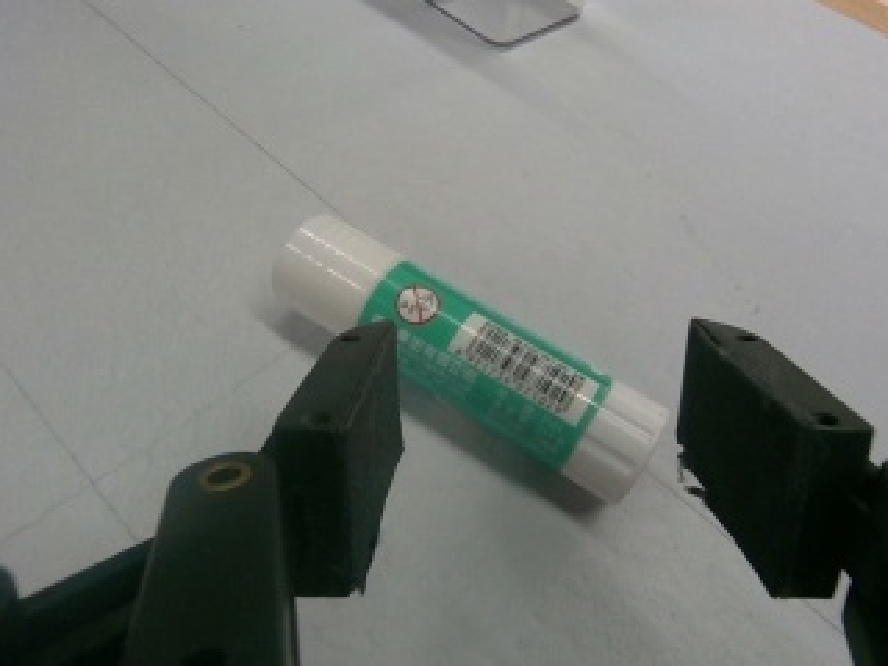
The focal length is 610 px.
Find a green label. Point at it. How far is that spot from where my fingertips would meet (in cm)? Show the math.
Where the fingertips would meet: at (534, 367), depth: about 11.2 cm
Green label: at (520, 384), depth: about 13.1 cm
Forward = object depth - fingertip depth = 13.1 - 11.2 = 1.9 cm
Right of the fingertips: about -0.2 cm
Down from the fingertips: about 0.5 cm
Straight-line distance = sqrt(forward^2 + right^2 + down^2) = sqrt(1.9^2 + (-0.2)^2 + 0.5^2) = 2.0 cm
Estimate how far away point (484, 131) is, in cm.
21.8
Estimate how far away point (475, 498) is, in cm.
14.0
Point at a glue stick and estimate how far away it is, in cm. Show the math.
Pixel: (573, 414)
Edges: (282, 249), (645, 459)
Size in the image = sqrt((645 - 282)^2 + (459 - 249)^2) = 419 px
Physical size: about 9.6 cm
Depth = focal length * physical size / size in the image = 610 * 9.6 / 419 = 14.0 cm
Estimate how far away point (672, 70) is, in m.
0.261
